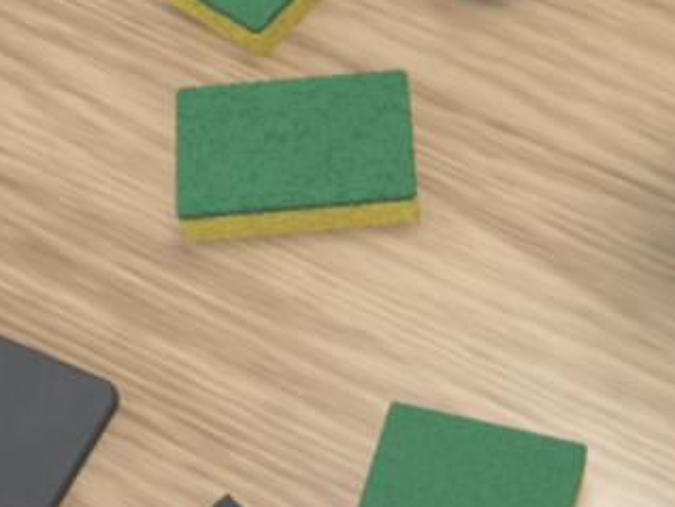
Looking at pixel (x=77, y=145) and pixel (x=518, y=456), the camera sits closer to pixel (x=518, y=456).
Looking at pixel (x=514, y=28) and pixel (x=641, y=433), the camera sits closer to pixel (x=641, y=433).
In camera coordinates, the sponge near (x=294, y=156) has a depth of 77.3 centimeters.
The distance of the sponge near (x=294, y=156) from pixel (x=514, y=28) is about 14.5 centimeters.
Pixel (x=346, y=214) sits 76.8 centimeters from the camera.
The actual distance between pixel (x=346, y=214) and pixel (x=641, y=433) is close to 17.6 centimeters.
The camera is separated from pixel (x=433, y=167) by 79.4 centimeters.
